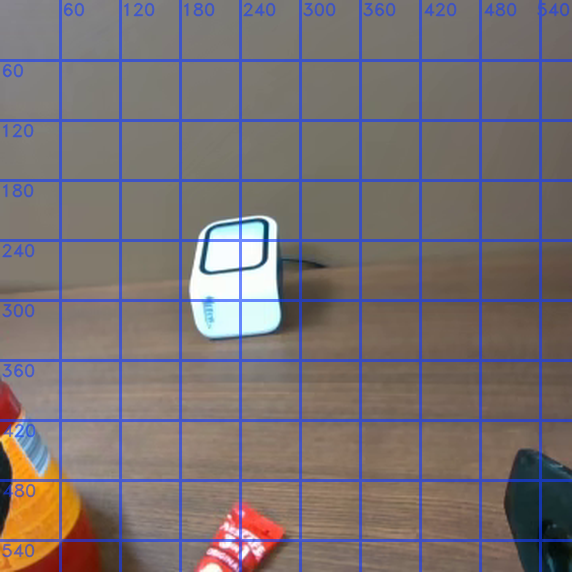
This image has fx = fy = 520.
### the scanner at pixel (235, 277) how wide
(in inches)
3.7 inches

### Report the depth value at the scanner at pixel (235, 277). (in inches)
20.0 inches

